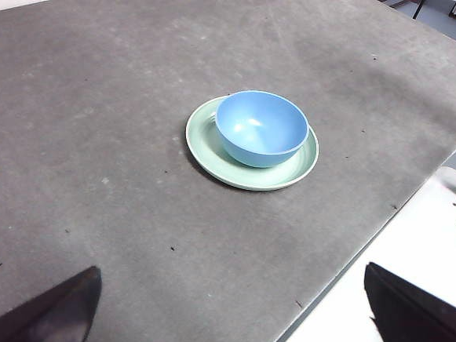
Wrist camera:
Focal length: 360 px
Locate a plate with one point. x=206, y=148
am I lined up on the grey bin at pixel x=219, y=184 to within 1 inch Not in the image
